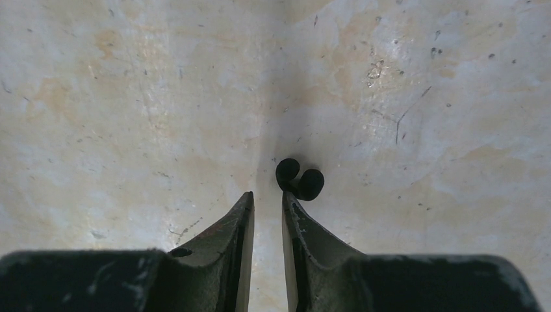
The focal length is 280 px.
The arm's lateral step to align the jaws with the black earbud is 20 millimetres right.
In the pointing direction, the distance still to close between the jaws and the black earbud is 5 millimetres.
